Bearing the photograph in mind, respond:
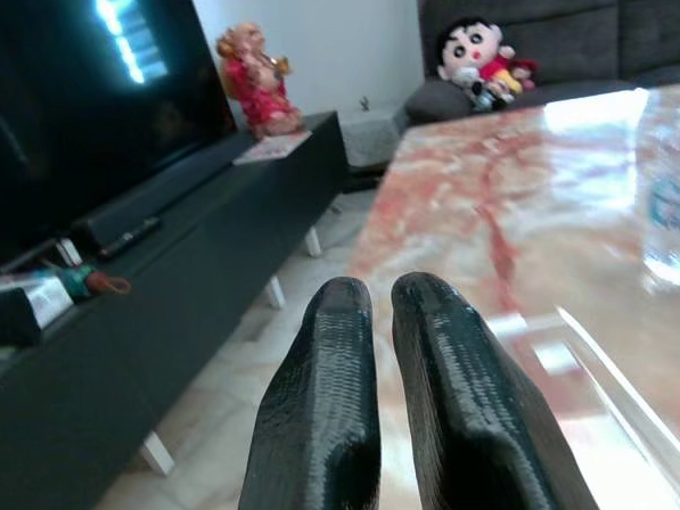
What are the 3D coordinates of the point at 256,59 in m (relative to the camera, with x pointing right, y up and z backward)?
(-0.298, 0.703, -1.659)

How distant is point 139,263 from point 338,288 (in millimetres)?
964

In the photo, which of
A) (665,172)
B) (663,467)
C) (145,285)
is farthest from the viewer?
(145,285)

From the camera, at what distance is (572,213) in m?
0.438

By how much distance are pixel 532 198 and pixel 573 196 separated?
0.039 meters

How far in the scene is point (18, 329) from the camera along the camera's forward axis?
78.5cm

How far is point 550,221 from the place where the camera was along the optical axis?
433mm

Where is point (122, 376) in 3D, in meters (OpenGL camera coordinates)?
(-0.421, -0.235, -0.895)

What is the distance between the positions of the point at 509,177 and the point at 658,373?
330 millimetres

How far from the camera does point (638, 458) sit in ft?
0.720

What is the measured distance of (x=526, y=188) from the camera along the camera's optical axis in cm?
50.9

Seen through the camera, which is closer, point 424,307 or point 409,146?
point 424,307

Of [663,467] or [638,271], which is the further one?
[638,271]

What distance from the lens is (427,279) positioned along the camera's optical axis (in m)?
0.090

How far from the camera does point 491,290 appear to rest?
1.183 feet

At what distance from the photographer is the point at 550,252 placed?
389 mm

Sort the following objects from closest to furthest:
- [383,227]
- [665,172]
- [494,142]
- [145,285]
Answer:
1. [665,172]
2. [383,227]
3. [494,142]
4. [145,285]

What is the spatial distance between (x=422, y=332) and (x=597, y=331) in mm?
275

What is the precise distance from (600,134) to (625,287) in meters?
0.353

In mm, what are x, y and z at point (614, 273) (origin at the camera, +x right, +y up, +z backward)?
(208, -14, -343)

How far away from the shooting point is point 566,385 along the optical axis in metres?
0.265

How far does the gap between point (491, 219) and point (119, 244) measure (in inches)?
33.60

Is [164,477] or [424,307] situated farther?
[164,477]
